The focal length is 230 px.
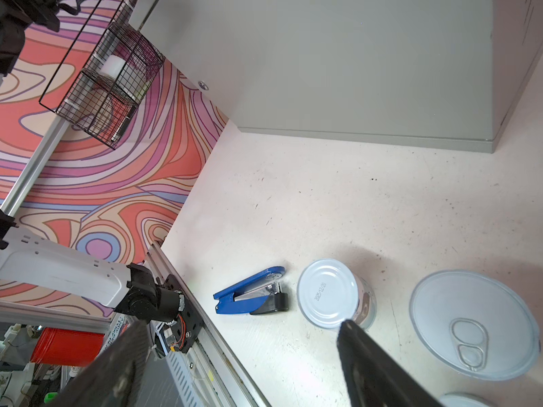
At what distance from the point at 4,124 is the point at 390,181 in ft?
2.630

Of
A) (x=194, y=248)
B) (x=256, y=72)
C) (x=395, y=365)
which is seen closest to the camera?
(x=395, y=365)

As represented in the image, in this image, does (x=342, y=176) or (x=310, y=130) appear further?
(x=310, y=130)

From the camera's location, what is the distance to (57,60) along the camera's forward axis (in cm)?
48.9

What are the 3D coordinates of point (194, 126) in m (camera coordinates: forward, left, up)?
(0.757, 0.269, 0.250)

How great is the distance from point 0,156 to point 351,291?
30.21 inches

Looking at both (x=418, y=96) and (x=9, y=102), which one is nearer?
(x=418, y=96)

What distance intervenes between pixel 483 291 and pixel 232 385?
34.1 centimetres

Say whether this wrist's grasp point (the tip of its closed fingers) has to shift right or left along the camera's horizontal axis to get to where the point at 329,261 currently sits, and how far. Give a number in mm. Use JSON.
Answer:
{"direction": "right", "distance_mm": 81}

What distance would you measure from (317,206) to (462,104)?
0.695 feet

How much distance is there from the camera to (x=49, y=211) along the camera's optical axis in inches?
21.11

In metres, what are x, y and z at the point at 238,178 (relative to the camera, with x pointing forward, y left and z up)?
(0.587, 0.089, 0.061)

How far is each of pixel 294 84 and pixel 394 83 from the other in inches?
5.52

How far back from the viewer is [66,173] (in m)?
0.545

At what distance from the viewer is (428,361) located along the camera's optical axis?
253 millimetres

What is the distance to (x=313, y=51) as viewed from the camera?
0.928ft

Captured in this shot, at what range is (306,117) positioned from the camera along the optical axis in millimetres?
429

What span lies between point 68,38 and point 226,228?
1.907ft

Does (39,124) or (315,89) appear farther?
(39,124)

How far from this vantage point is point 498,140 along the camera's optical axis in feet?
0.965

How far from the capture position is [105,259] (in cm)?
65.4

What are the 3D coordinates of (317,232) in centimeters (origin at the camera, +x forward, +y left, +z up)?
(38.8, -7.1, -4.4)

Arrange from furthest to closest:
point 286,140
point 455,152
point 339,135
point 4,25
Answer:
point 286,140 > point 339,135 > point 455,152 > point 4,25

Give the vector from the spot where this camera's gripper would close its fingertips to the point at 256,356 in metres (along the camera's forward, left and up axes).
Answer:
(0.263, 0.012, -0.173)

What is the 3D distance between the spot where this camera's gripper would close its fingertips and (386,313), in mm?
255

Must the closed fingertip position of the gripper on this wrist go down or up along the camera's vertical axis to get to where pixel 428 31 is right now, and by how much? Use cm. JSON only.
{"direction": "up", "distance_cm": 18.6}

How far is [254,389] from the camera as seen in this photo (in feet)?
1.106
